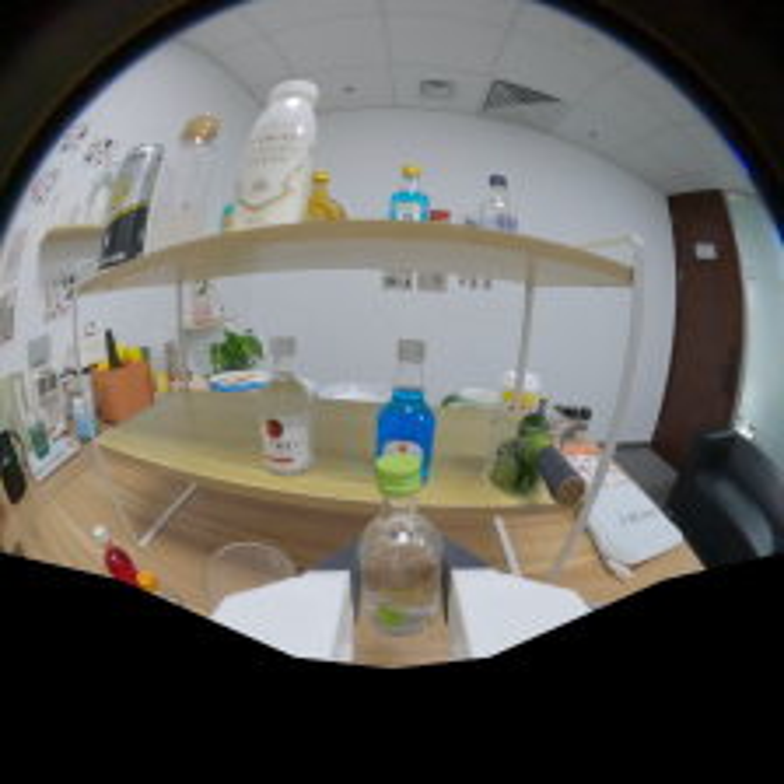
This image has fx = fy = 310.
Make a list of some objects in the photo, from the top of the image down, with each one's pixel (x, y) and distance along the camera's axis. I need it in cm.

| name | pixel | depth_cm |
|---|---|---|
| blue liquid bottle | [411, 204] | 23.7 |
| small yellow bottle | [320, 208] | 25.2 |
| clear glass liquor bottle | [495, 211] | 23.5 |
| green potted plant | [239, 351] | 134.3 |
| blue liquid bottle | [407, 421] | 19.1 |
| white bottle | [285, 428] | 19.6 |
| two-tier wooden shelf | [208, 435] | 25.9 |
| clear glass bowl | [239, 565] | 16.5 |

